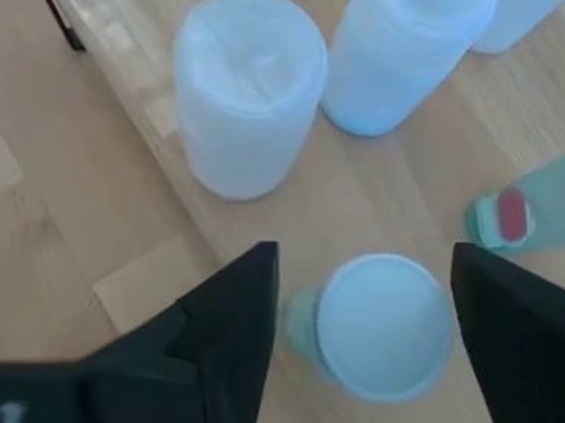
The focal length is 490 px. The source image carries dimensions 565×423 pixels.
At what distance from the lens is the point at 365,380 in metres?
0.086

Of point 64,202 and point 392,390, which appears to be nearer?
point 392,390

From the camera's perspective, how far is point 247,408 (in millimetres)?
85

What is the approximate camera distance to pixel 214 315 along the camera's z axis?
7.5 cm

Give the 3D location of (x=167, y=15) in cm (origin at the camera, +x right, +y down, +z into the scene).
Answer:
(-3.8, -6.5, 16.3)

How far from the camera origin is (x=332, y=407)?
0.144 metres

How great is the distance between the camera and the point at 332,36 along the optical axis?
0.170m

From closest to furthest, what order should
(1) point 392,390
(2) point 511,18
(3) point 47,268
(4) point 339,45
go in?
(1) point 392,390, (4) point 339,45, (2) point 511,18, (3) point 47,268

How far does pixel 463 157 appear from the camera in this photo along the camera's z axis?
16.5 centimetres

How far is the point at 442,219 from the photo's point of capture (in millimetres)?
159

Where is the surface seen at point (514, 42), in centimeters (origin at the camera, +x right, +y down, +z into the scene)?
(8.8, -6.4, 17.7)

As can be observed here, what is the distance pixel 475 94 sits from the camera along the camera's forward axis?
0.170 m

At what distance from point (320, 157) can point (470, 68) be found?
0.223 feet

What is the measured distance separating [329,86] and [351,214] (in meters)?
0.041

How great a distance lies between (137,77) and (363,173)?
78 mm

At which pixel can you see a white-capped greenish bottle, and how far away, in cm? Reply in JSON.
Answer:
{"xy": [368, 328], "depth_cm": 8.9}

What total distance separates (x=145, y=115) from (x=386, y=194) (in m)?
0.081

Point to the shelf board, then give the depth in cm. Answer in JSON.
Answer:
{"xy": [424, 185], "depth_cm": 16.1}

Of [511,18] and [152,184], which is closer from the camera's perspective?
[511,18]
